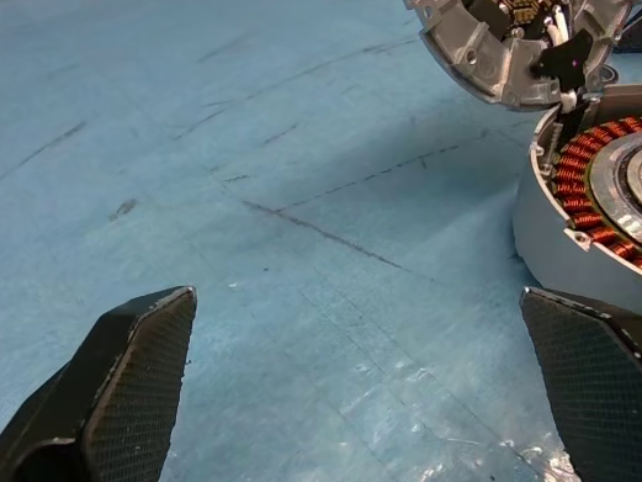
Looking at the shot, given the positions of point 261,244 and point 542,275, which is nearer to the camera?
point 542,275

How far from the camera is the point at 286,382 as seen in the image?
0.123m

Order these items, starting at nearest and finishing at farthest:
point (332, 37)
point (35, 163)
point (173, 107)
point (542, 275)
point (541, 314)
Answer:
point (541, 314) < point (542, 275) < point (35, 163) < point (173, 107) < point (332, 37)

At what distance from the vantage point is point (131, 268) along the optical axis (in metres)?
0.155

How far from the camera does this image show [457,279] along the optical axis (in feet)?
0.470

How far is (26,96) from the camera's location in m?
0.243

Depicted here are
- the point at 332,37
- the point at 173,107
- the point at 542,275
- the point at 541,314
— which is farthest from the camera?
the point at 332,37

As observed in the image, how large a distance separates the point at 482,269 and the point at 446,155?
0.056 metres

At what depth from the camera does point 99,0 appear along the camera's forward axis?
1.077 ft

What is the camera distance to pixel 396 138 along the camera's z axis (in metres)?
0.194

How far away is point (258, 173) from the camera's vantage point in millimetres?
185

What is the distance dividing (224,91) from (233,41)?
5.5 centimetres

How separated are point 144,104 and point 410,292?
16.0 cm

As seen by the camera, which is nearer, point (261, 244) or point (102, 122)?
point (261, 244)

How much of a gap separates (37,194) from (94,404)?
0.506 ft

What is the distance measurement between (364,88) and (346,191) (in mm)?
73

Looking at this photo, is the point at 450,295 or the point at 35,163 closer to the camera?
the point at 450,295

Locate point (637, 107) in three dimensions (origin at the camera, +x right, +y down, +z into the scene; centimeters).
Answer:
(10.1, -4.3, 15.7)

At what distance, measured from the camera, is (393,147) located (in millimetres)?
191

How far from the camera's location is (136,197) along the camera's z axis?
18.0 cm

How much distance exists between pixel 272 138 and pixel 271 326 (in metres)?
0.092

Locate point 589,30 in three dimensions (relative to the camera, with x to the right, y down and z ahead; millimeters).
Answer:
(83, -65, 153)

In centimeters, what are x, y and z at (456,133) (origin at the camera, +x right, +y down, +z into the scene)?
(5.3, -4.2, 19.4)
